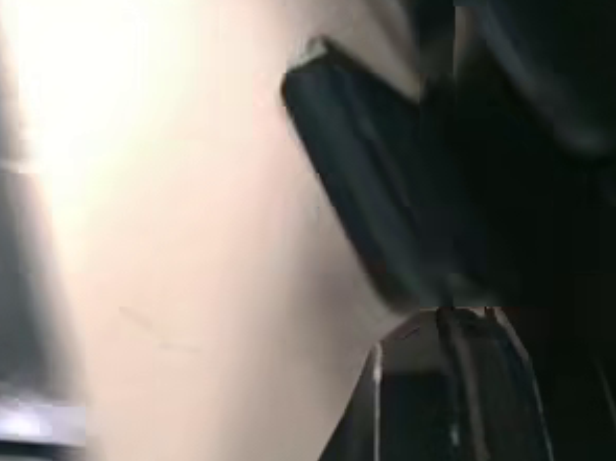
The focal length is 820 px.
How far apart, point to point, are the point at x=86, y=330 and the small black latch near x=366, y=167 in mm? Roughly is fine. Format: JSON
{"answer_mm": 62}
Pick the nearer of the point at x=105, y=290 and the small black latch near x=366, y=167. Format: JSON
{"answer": "small black latch near x=366, y=167"}
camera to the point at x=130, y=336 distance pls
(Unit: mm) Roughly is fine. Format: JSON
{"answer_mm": 135}
